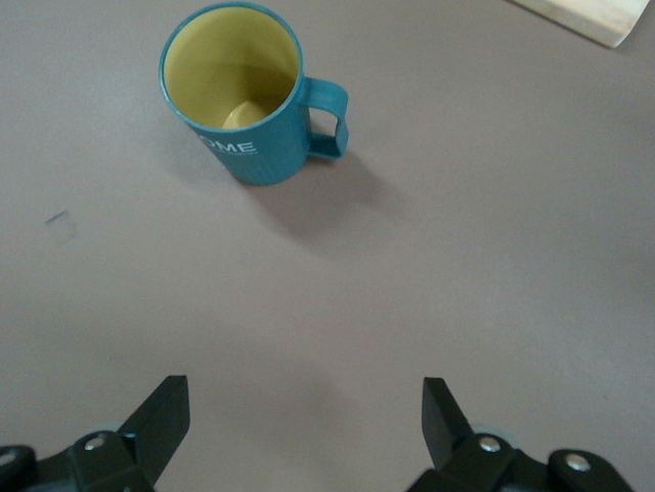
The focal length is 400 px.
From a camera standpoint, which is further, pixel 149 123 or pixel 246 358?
pixel 149 123

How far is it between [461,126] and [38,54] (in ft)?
1.20

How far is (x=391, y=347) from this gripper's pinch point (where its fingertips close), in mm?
131

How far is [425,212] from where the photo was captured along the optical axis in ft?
0.98

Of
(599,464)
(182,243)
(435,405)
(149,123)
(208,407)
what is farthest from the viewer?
(149,123)

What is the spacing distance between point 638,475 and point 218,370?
0.958 ft

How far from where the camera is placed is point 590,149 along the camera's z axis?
0.992 ft

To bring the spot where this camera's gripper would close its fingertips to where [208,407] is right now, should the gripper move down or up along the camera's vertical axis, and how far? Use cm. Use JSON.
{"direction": "down", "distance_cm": 5.0}

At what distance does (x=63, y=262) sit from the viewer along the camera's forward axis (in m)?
0.31

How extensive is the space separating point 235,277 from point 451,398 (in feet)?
0.66

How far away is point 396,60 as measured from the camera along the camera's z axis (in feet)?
1.06

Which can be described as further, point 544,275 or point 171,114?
point 171,114

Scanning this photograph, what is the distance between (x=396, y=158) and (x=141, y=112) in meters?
0.21

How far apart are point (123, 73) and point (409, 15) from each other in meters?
0.25

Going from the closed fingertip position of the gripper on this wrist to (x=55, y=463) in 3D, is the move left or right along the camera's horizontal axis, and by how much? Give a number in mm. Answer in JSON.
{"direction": "left", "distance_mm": 63}

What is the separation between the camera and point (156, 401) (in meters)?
0.13

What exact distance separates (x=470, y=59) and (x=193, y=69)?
0.22 metres

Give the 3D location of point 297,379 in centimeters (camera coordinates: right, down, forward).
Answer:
(-2.4, 9.2, 28.3)

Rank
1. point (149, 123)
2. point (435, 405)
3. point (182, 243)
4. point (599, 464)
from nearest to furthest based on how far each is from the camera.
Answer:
point (599, 464), point (435, 405), point (182, 243), point (149, 123)

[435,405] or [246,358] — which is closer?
[435,405]

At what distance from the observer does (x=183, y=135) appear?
0.32 m

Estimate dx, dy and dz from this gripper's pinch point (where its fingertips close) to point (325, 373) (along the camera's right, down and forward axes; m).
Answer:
(0.007, 0.025, 0.118)

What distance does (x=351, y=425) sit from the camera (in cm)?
27.5

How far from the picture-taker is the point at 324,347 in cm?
28.6

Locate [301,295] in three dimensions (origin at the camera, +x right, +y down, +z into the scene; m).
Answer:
(-0.022, 0.033, 0.294)

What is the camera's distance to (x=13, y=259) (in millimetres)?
311

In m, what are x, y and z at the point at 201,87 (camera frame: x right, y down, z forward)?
(-0.088, -0.110, 0.267)
